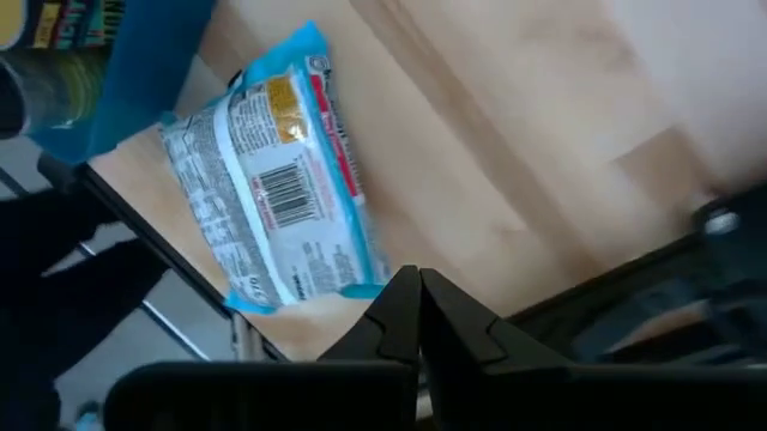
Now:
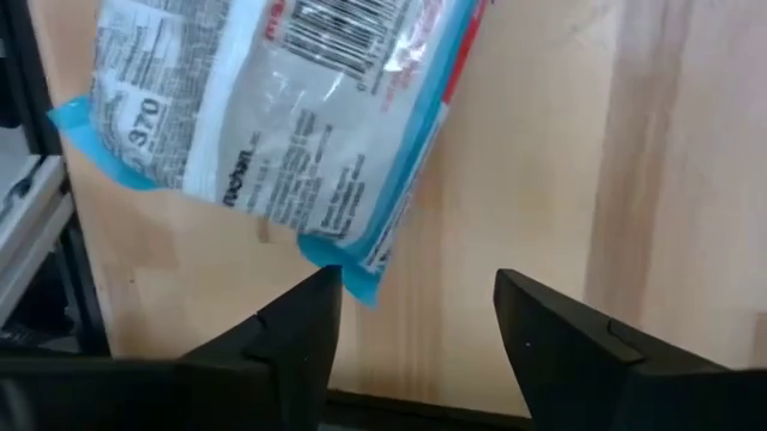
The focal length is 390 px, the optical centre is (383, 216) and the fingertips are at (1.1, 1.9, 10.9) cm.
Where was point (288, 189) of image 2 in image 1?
[319, 278]
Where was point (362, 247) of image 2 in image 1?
[368, 277]
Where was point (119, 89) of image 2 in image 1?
[239, 280]
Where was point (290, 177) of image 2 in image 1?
[317, 273]
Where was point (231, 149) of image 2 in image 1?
[288, 278]
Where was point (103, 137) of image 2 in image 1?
[248, 301]
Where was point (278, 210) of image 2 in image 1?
[321, 288]
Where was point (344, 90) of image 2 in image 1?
[311, 224]
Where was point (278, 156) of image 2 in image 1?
[306, 268]
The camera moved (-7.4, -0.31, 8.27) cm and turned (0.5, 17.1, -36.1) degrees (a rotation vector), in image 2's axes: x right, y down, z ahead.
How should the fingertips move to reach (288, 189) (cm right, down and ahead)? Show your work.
In image 1: (319, 278)
Lens distortion: small
With the camera's turn undone = (319, 278) rotated by (-0.5, -17.1, 36.1) degrees = (168, 195)
Shift in x = 168 − 288 = -120 px
Pixels from centre = 168 − 383 = -215 px
Depth = (focal length × move right − pixels from centre × move ahead) / shift = (390 × (-7.4) − (-215) × 8.27) / (-120) = (-2886 − (-1778.05)) / (-120) = -1107.95 / (-120) = 9.2 cm
Right of the camera = (x − centre x) × depth / focal length = (288 − 383) × 9.2 / 390 = -2.2 cm
Down from the camera = (y − centre y) × depth / focal length = (189 − 216) × 9.2 / 390 = -0.6 cm
Offset = (right, down, depth) − fingertips = (-2.2, -0.6, 9.2) − (1.1, 1.9, 10.9) = (-3.3, -2.5, -1.7) cm
Between the fingers? no
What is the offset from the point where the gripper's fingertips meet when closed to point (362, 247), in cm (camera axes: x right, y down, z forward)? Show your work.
In image 1: (368, 277)
Lens distortion: small
With the camera's turn undone = (368, 277) rotated by (-0.5, -17.1, 36.1) degrees = (217, 225)
Shift in x = 217 − 362 = -145 px
Pixels from centre = 217 − 383 = -166 px
Depth = (focal length × move right − pixels from centre × move ahead) / shift = (390 × (-7.4) − (-166) × 8.27) / (-145) = (-2886 − (-1372.82)) / (-145) = -1513.18 / (-145) = 10.4 cm
Right of the camera = (x − centre x) × depth / focal length = (362 − 383) × 10.4 / 390 = -0.6 cm
Down from the camera = (y − centre y) × depth / focal length = (247 − 216) × 10.4 / 390 = 0.8 cm
Offset = (right, down, depth) − fingertips = (-0.6, 0.8, 10.4) − (1.1, 1.9, 10.9) = (-1.7, -1.1, -0.5) cm
Between the fingers? maybe
